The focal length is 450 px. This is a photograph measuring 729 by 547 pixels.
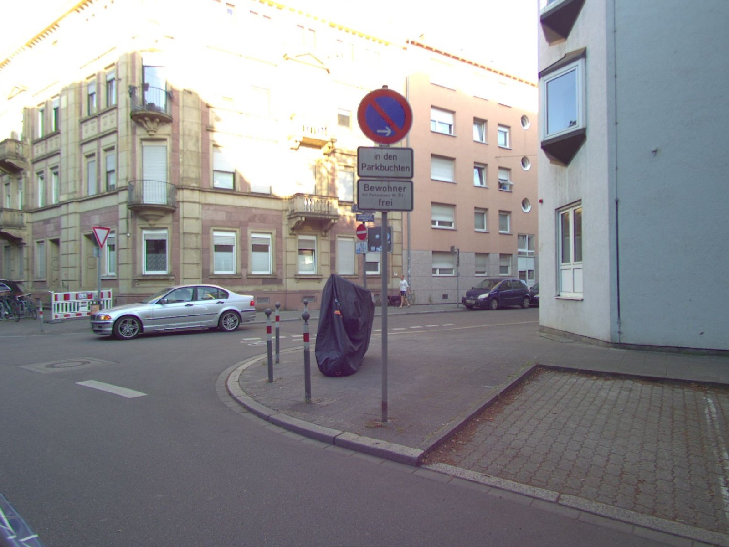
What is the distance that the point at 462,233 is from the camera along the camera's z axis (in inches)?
1076

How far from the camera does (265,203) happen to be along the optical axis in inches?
805

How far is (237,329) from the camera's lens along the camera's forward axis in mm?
14584

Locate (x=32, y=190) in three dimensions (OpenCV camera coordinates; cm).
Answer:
(-1774, -432, 2379)

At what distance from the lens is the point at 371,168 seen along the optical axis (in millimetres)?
4608

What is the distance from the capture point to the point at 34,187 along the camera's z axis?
23.5m

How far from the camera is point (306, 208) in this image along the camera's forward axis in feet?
67.1

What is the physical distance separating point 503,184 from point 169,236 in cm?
2151

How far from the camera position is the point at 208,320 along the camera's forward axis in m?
12.7

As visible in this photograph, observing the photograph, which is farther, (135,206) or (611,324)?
(135,206)

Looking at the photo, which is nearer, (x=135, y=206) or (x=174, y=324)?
(x=174, y=324)

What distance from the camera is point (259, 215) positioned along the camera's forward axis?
20.3 metres

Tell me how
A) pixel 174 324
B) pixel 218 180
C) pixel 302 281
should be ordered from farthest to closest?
pixel 302 281 → pixel 218 180 → pixel 174 324

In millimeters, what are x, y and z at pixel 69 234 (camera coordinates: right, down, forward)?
(-13835, -1803, 20964)

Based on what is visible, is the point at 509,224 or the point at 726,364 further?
the point at 509,224

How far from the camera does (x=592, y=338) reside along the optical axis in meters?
9.57

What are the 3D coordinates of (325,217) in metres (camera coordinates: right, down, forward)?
(-1.77, -2.48, 20.78)

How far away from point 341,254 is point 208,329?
10884 millimetres

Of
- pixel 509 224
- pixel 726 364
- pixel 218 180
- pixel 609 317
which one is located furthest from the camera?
pixel 509 224

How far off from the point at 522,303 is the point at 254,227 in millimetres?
14470

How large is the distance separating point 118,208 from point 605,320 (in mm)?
18252

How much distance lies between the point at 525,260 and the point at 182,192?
22.1 metres

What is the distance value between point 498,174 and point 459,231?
213 inches
